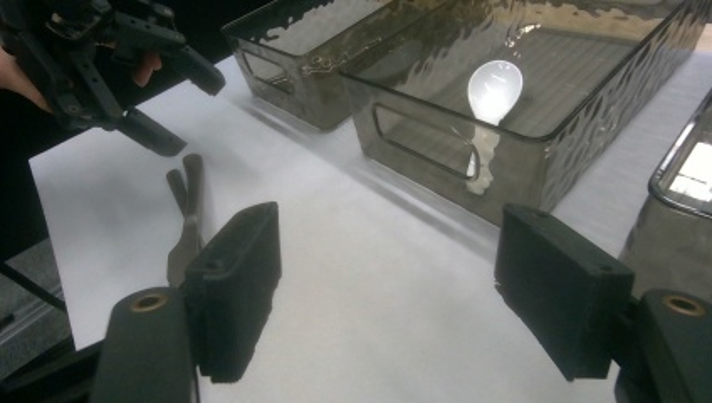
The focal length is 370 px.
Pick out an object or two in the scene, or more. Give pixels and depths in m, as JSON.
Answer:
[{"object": "cutlery", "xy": [190, 220], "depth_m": 0.288}]

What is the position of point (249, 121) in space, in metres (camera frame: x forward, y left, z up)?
(0.385, 0.112, 0.084)

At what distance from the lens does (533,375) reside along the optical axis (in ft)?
0.562

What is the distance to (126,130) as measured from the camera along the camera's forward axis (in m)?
0.249

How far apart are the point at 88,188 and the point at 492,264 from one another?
15.05 inches

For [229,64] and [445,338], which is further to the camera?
[229,64]

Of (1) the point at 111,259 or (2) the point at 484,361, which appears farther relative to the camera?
(1) the point at 111,259

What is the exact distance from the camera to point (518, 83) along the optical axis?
293mm

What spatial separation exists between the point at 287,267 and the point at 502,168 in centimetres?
14.8

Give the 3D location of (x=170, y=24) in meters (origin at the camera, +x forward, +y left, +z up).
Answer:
(0.288, 0.147, 0.141)

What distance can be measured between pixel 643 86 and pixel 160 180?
39.9cm

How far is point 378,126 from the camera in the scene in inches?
10.25

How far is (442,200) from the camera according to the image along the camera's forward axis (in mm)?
255

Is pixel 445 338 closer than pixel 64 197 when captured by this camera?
Yes

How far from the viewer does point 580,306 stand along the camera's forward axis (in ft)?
0.229

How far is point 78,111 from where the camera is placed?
228 millimetres

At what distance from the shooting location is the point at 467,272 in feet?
0.704
